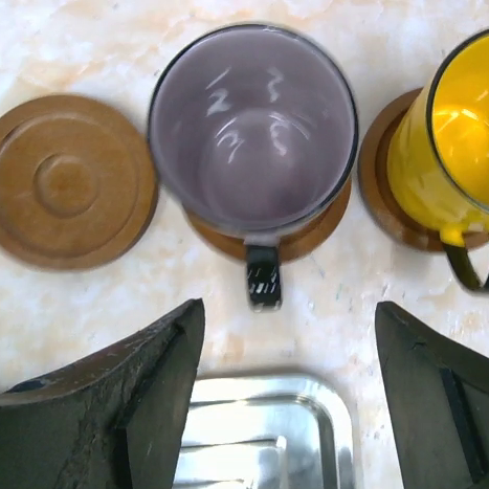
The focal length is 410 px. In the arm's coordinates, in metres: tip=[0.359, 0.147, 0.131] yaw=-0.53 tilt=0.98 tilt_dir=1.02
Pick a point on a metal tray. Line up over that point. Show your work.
Metal tray: pixel (266, 439)
Going straight down, the gripper lands at: (286, 304)
Offset right in the image ≈ -0.012 m
Offset up in the image ≈ -0.085 m
Image right, in the arm's axes = (cos(yaw), sin(yaw)) = (cos(-0.53), sin(-0.53)) = (0.863, -0.506)
Image up, in the arm's axes = (-sin(yaw), cos(yaw)) = (0.506, 0.863)
Move = offset right * image right + offset up * image up = -0.012 * (0.863, -0.506) + (-0.085) * (0.506, 0.863) = (-0.053, -0.067) m
New position = tip + move = (0.359, 0.147) + (-0.053, -0.067) = (0.306, 0.080) m
Distance to move = sqrt((-0.053)^2 + (-0.067)^2) = 0.085 m
Already lined up (within 0.02 m)? 0.085 >= 0.02, so no
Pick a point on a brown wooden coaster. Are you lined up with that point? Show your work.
Brown wooden coaster: pixel (66, 189)
Going straight down, the gripper lands at: (286, 304)
Offset right in the image ≈ -0.136 m
Offset up in the image ≈ 0.070 m
Image right, in the arm's axes = (cos(yaw), sin(yaw)) = (cos(-0.53), sin(-0.53)) = (0.863, -0.506)
Image up, in the arm's axes = (-sin(yaw), cos(yaw)) = (0.506, 0.863)
Move = offset right * image right + offset up * image up = -0.136 * (0.863, -0.506) + 0.070 * (0.506, 0.863) = (-0.082, 0.129) m
New position = tip + move = (0.359, 0.147) + (-0.082, 0.129) = (0.277, 0.276) m
Distance to move = sqrt((-0.082)^2 + 0.129^2) = 0.153 m
Lined up (within 0.02 m)? 0.153 >= 0.02, so no
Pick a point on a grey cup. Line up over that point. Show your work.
Grey cup: pixel (254, 125)
Going straight down, the gripper lands at: (286, 304)
Offset right in the image ≈ -0.021 m
Offset up in the image ≈ 0.108 m
Image right, in the arm's axes = (cos(yaw), sin(yaw)) = (cos(-0.53), sin(-0.53)) = (0.863, -0.506)
Image up, in the arm's axes = (-sin(yaw), cos(yaw)) = (0.506, 0.863)
Move = offset right * image right + offset up * image up = -0.021 * (0.863, -0.506) + 0.108 * (0.506, 0.863) = (0.037, 0.104) m
New position = tip + move = (0.359, 0.147) + (0.037, 0.104) = (0.396, 0.251) m
Distance to move = sqrt(0.037^2 + 0.104^2) = 0.110 m
Already lined up (within 0.02 m)? 0.110 >= 0.02, so no
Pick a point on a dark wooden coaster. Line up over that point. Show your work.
Dark wooden coaster: pixel (306, 240)
Going straight down, the gripper lands at: (286, 304)
Offset right in the image ≈ 0.012 m
Offset up in the image ≈ 0.039 m
Image right, in the arm's axes = (cos(yaw), sin(yaw)) = (cos(-0.53), sin(-0.53)) = (0.863, -0.506)
Image up, in the arm's axes = (-sin(yaw), cos(yaw)) = (0.506, 0.863)
Move = offset right * image right + offset up * image up = 0.012 * (0.863, -0.506) + 0.039 * (0.506, 0.863) = (0.030, 0.028) m
New position = tip + move = (0.359, 0.147) + (0.030, 0.028) = (0.389, 0.175) m
Distance to move = sqrt(0.030^2 + 0.028^2) = 0.041 m
Already lined up (within 0.02 m)? 0.041 >= 0.02, so no
